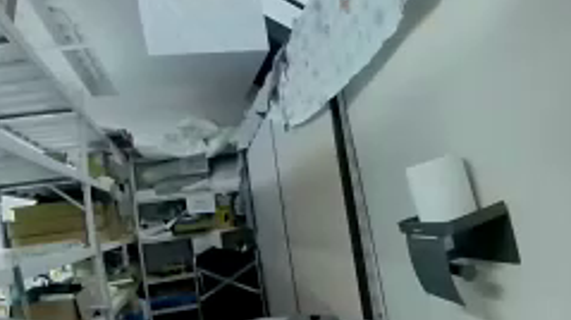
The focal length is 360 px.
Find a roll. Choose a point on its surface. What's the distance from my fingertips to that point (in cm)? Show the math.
Where the fingertips would meet: at (301, 310), depth ≈ 10.7 cm
Roll: at (438, 192), depth ≈ 53.4 cm
Forward = object depth − fingertip depth = 53.4 − 10.7 = 42.7 cm
Right of the fingertips ≈ 18.2 cm
Down from the fingertips ≈ 2.5 cm
Total distance = √(forward² + right² + down²) = √(42.7² + 18.2² + 2.5²) = 46.5 cm
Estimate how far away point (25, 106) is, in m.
1.709
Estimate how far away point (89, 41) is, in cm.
258.7
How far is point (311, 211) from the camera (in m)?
1.470
